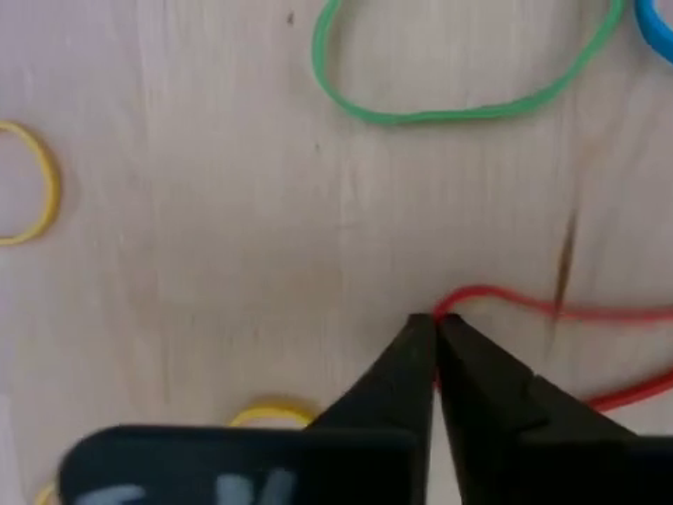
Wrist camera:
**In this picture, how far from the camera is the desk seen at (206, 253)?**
3.8 inches

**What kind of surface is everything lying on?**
A pale wooden surface

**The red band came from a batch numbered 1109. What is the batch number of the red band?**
Batch 1109

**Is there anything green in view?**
Yes, there is a green rubber band near the top.

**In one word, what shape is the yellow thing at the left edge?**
Round

